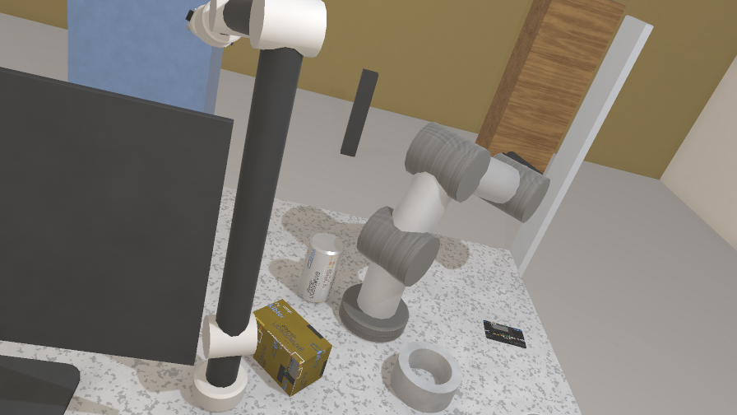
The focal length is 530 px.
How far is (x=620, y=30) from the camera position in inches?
84.80

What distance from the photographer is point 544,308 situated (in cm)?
248.6

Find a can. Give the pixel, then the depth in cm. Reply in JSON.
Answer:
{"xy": [320, 268], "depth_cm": 96.5}

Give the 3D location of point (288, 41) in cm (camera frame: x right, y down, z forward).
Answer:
(-7.8, -16.2, 52.2)

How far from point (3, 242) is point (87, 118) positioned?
0.570 feet

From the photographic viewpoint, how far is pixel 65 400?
2.298 feet

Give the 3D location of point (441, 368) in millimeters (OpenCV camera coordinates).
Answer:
(125, 277, 920)

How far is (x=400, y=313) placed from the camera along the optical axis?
999 mm

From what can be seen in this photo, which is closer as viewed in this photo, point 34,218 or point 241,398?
point 34,218

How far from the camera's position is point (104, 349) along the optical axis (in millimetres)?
623

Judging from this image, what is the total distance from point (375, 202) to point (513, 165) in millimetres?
1901

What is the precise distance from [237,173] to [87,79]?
0.834m

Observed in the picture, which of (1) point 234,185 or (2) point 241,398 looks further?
(1) point 234,185

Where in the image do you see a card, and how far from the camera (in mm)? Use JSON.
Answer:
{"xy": [504, 333], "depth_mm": 1088}

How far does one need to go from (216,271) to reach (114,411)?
0.335 m

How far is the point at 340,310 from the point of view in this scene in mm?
994

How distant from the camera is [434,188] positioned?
881 millimetres

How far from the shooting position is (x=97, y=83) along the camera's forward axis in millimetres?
2602

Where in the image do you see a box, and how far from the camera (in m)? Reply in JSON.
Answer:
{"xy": [289, 347], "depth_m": 0.799}

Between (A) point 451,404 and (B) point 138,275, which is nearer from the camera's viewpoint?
(B) point 138,275
